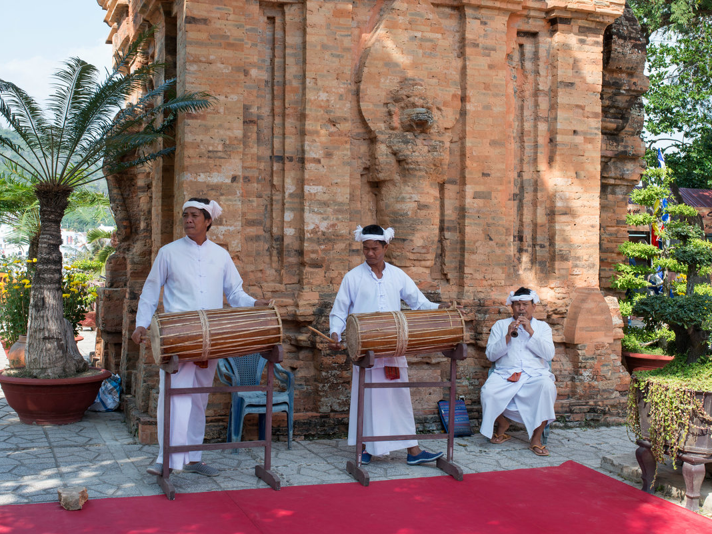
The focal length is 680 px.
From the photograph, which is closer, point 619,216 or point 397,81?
point 397,81

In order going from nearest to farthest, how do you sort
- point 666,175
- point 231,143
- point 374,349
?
point 374,349 < point 231,143 < point 666,175

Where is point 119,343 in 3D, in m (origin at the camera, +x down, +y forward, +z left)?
(0.95, 8.60, 2.95)

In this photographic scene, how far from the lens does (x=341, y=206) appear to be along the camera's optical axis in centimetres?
693

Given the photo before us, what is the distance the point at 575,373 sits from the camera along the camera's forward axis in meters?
7.57

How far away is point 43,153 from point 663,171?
8917 mm

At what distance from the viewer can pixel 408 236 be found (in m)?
7.17

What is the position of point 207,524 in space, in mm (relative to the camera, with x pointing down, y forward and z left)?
(1614, 4305, 934)

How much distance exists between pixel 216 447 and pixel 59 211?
3529 mm

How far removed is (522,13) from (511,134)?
1360 mm

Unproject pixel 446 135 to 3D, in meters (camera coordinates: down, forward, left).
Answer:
(-1.42, 7.35, -0.97)

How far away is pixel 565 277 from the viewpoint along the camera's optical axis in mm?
7748

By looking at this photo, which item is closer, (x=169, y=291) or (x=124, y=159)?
(x=169, y=291)

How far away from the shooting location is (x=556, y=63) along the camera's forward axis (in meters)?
7.81

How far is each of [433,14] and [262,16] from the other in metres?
1.85

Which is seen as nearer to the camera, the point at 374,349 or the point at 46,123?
the point at 374,349

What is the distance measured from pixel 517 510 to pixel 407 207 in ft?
11.2

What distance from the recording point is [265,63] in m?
6.89

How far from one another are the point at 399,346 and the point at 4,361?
27.7 ft

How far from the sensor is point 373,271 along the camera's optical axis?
5951 millimetres

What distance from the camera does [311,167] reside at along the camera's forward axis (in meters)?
6.83

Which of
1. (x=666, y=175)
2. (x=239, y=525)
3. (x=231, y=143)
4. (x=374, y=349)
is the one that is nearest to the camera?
(x=239, y=525)

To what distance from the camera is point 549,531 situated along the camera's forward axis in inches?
173
